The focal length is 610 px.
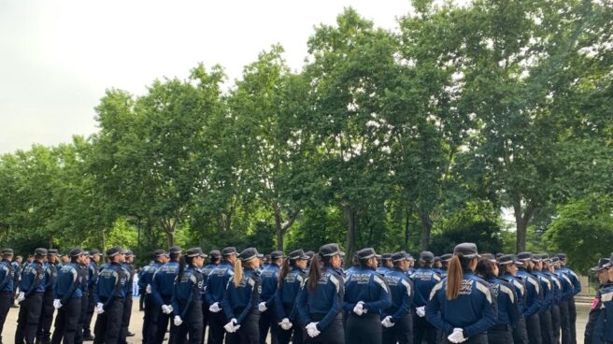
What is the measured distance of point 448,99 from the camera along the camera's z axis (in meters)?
31.3

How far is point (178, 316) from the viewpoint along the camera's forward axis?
11.1 m

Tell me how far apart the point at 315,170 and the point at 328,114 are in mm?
3252

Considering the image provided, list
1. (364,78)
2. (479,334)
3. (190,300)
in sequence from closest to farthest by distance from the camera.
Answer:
(479,334) < (190,300) < (364,78)

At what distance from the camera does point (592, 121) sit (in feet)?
91.6

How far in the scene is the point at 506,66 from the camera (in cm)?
3098

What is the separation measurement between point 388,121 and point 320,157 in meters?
7.13

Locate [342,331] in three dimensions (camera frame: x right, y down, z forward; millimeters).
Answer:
(479, 2120, 8125)

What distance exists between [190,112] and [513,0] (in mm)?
22362

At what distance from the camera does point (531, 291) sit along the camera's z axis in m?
10.9

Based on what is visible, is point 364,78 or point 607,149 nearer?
point 607,149

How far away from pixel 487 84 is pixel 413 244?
50.2 feet

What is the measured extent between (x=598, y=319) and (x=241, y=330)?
5.62 m

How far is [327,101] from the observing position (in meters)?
34.4

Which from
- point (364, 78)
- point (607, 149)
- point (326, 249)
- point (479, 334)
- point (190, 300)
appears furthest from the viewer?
point (364, 78)

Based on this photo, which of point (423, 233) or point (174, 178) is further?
point (174, 178)

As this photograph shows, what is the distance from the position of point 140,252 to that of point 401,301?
35.0m

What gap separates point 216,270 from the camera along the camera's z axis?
11039mm

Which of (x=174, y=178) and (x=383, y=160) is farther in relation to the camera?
(x=174, y=178)

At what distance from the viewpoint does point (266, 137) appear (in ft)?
132

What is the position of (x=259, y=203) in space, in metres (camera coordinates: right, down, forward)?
(-3.24, 2.15, 41.97)

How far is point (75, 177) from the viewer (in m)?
50.5

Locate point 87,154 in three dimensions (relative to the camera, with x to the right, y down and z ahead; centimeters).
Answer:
(-1686, -133, 4697)
